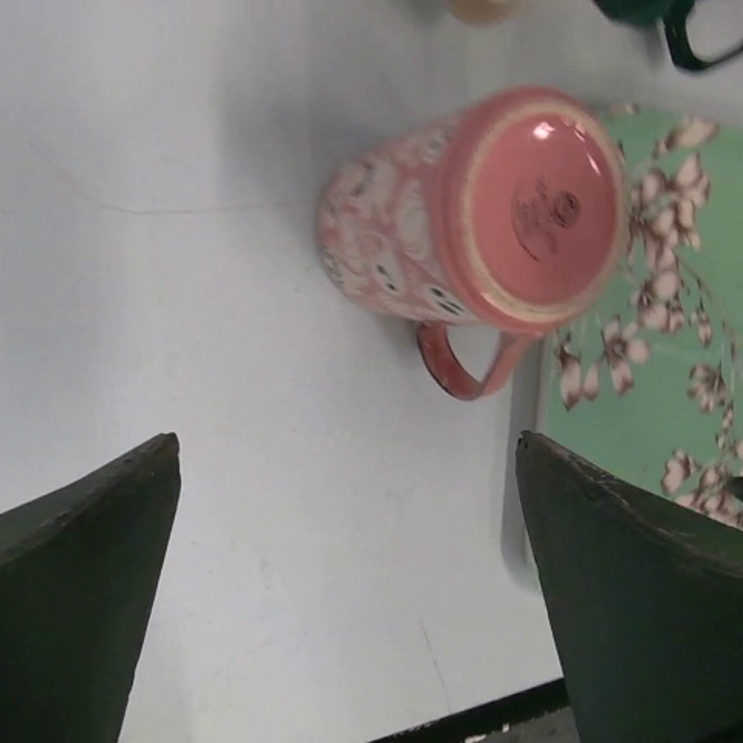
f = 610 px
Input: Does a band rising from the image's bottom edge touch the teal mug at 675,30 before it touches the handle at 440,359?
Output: No
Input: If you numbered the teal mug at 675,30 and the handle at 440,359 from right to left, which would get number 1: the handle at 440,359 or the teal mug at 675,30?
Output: The teal mug
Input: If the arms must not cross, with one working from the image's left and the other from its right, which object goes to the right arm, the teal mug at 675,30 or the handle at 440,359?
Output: The teal mug
